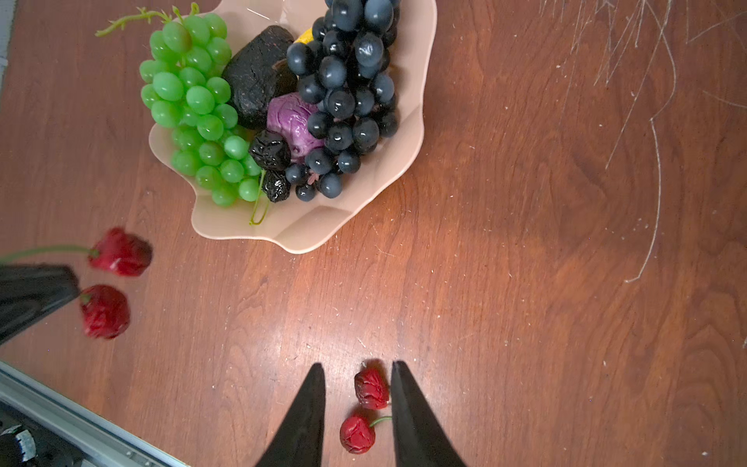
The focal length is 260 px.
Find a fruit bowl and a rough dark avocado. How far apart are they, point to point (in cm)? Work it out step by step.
Fruit bowl: pixel (299, 224), depth ≈ 21.6 cm
Rough dark avocado: pixel (258, 80), depth ≈ 22.1 cm
Offset across the image ≈ 12.0 cm
Depth offset = 22.1 - 21.6 = 0.5 cm
Total distance = sqrt(offset across the image^2 + depth offset^2) = sqrt(12.0^2 + 0.5^2) = 12.0 cm
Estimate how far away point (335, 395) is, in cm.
24.9
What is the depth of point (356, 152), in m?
0.201
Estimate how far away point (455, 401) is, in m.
0.220
